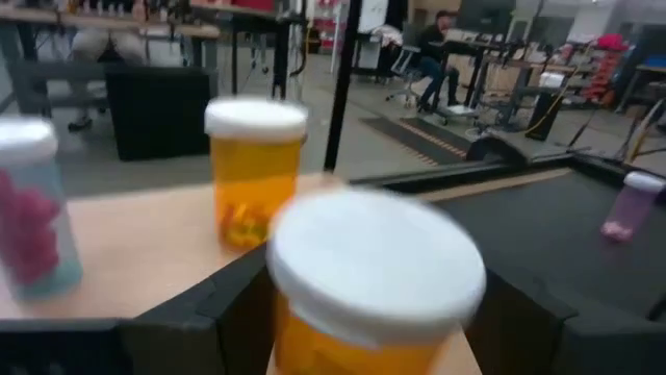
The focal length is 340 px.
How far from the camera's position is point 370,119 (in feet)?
12.113

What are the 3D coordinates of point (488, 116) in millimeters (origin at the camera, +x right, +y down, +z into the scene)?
(1818, -884, 3999)

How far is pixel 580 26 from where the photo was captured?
174.68 inches

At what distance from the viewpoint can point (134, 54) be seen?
256.9 centimetres

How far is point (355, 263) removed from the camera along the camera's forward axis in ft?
0.236

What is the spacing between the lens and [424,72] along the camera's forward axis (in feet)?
13.137

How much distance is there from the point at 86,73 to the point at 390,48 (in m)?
4.083

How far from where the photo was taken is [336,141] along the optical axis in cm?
25.8

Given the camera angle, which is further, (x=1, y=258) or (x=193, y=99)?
(x=193, y=99)

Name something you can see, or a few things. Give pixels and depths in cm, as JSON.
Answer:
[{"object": "white cap", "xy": [354, 292], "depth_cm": 6.5}]

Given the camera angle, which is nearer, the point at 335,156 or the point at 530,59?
the point at 335,156

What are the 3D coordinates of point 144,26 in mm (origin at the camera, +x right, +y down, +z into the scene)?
(-1229, -1049, 2137)

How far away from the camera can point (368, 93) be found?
4.883 metres

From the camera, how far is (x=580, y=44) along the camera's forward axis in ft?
14.888

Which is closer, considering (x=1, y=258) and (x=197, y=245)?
(x=1, y=258)

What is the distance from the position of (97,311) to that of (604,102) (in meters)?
6.403

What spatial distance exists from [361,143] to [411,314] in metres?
2.972

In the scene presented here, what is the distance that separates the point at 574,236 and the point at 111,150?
9.039 ft
